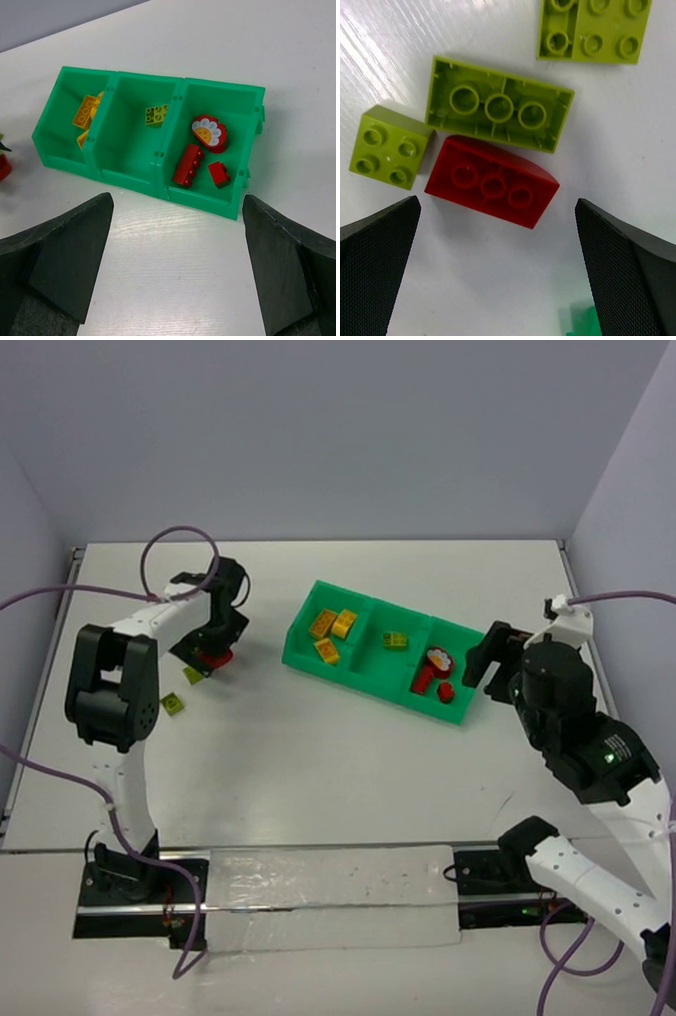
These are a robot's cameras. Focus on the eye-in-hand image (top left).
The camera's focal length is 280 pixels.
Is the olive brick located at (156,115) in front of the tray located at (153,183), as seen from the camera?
No
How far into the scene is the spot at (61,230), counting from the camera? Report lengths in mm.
Around 95 mm
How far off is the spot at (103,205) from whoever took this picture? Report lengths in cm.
Around 13.7 cm
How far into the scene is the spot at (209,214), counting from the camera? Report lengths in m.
Around 0.415 m
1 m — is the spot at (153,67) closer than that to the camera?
Yes
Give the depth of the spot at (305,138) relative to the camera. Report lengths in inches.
Around 15.6 in
